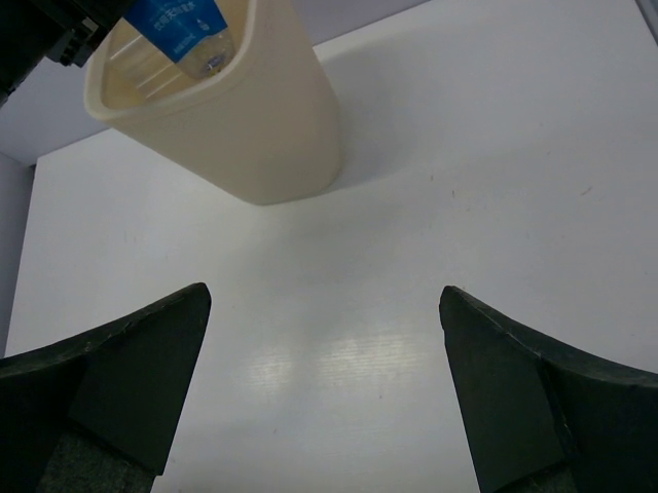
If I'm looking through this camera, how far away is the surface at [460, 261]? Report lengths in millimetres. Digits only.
487
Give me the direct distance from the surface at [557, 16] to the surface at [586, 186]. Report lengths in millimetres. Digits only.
247
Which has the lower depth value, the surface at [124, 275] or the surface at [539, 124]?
surface at [539, 124]
